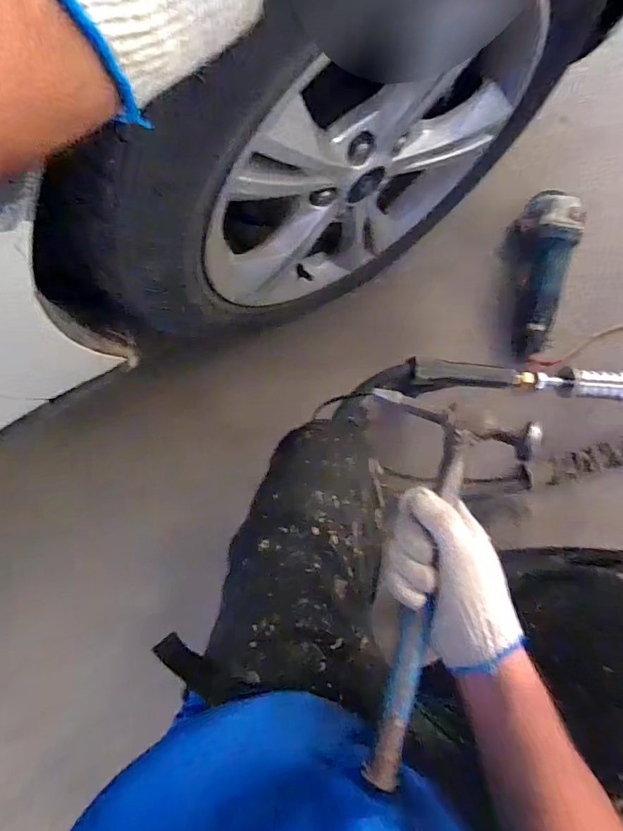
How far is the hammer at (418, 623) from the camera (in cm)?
34.2
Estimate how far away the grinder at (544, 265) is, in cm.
70.2
